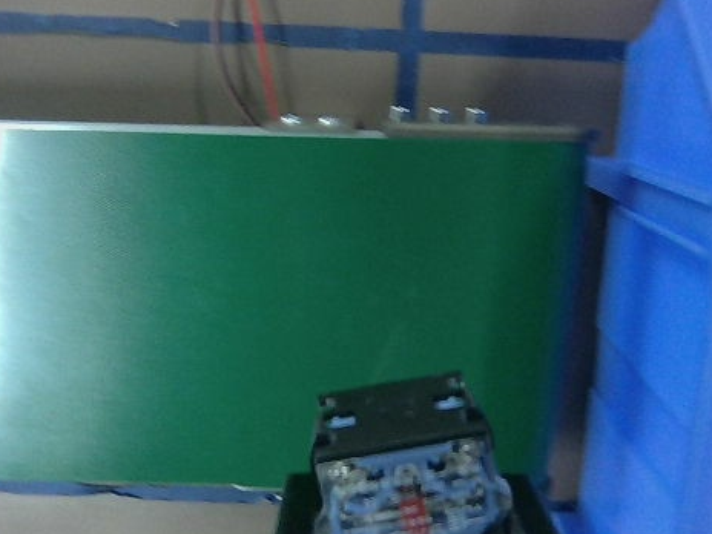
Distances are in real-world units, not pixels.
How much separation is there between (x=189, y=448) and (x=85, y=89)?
170 millimetres

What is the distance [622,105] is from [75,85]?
0.830 ft

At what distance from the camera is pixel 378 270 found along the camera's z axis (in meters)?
0.281

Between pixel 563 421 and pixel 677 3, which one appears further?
pixel 563 421

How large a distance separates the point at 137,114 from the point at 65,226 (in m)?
0.077

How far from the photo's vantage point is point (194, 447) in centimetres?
29.6

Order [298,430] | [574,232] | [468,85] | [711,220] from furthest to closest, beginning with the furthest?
1. [468,85]
2. [298,430]
3. [574,232]
4. [711,220]

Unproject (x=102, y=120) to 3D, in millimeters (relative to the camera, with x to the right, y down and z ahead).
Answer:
(-119, -69, 332)

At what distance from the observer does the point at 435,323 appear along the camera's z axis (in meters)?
0.285

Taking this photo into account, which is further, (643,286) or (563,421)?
(563,421)

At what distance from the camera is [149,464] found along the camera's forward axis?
29.7cm

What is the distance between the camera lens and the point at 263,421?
0.294 meters

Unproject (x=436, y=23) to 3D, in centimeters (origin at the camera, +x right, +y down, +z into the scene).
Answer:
(3.6, -11.0, 31.8)

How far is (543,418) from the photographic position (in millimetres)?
294

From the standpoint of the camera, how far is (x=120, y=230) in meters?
0.278

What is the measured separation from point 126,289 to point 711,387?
21.5 cm

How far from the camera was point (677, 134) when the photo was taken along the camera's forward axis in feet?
0.842

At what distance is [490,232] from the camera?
0.273m

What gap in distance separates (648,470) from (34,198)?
0.866ft

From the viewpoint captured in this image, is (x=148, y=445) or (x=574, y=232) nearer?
(x=574, y=232)

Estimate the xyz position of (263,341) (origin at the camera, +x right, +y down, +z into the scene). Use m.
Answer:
(-0.038, 0.030, 0.288)

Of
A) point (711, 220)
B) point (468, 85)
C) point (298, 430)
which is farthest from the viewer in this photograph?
point (468, 85)
